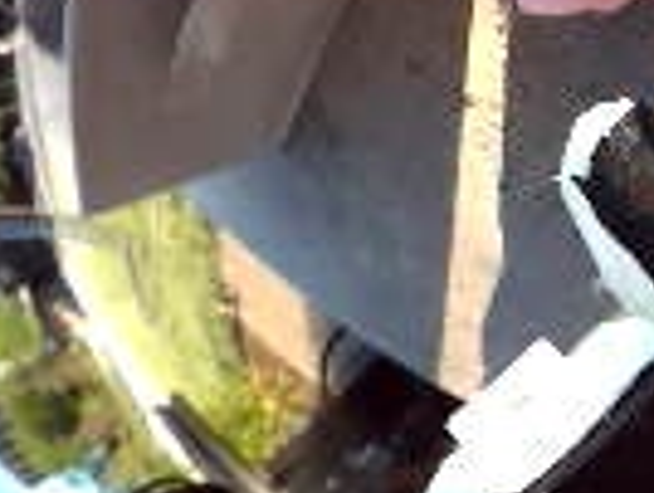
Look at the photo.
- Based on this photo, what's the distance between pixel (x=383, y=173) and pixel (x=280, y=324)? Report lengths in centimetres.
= 174.2
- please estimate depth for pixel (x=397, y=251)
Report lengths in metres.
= 0.282
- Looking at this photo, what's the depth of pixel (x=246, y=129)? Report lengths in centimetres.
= 25.5
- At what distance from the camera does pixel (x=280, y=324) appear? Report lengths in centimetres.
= 191.6
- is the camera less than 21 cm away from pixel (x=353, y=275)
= No
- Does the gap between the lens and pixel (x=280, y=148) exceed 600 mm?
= No
